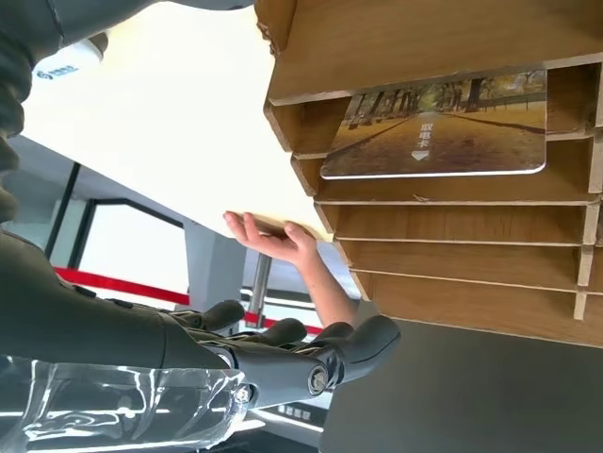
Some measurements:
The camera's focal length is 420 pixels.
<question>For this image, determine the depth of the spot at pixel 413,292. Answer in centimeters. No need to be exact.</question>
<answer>Estimated at 22 centimeters.</answer>
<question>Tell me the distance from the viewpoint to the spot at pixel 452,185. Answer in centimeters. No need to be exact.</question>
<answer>That's 15 centimeters.</answer>
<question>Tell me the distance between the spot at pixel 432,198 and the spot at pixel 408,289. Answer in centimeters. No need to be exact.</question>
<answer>Just about 8 centimeters.</answer>
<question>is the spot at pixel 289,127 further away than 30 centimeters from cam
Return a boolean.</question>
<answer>false</answer>
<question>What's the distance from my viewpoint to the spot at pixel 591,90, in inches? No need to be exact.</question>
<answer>It's about 5 inches away.</answer>
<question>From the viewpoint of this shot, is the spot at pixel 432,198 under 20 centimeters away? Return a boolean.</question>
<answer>true</answer>
